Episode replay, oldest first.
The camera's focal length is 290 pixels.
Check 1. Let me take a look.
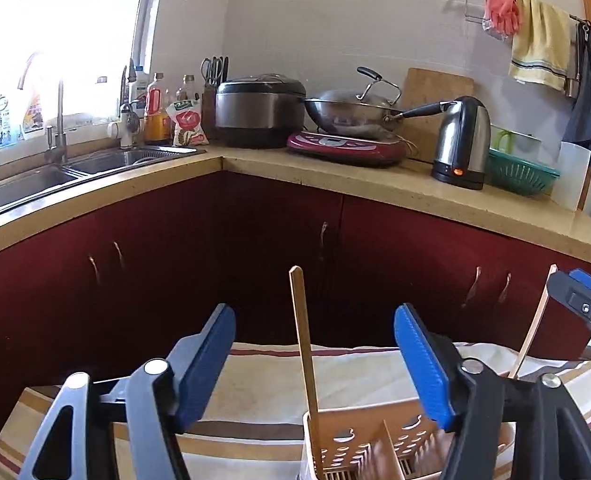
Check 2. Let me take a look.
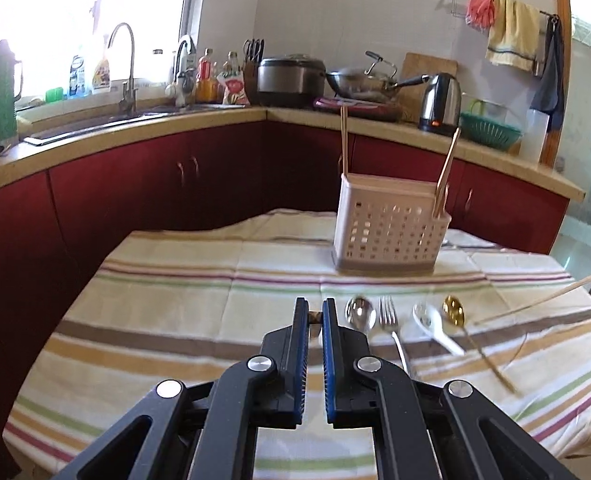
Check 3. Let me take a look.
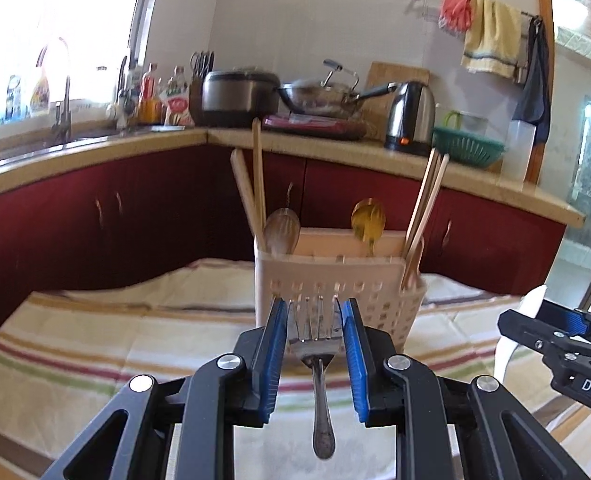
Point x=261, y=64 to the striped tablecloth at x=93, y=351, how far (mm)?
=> 1436 mm
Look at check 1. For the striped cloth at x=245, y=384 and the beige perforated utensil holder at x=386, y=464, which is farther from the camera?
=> The striped cloth
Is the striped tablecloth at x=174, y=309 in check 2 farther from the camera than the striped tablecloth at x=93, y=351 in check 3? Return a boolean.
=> True
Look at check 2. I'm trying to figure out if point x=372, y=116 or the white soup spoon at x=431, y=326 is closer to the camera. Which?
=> The white soup spoon at x=431, y=326
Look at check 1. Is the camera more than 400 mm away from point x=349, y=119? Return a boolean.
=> True
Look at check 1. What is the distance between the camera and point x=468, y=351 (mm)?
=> 411 mm
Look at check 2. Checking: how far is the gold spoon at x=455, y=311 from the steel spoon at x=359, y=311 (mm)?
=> 147 mm
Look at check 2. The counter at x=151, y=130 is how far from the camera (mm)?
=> 611 mm
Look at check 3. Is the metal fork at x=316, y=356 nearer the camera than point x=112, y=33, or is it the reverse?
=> The metal fork at x=316, y=356
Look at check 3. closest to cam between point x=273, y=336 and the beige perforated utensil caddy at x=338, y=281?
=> Point x=273, y=336
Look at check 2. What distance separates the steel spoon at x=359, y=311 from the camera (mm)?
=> 356 mm
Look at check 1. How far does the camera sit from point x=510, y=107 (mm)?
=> 755 mm
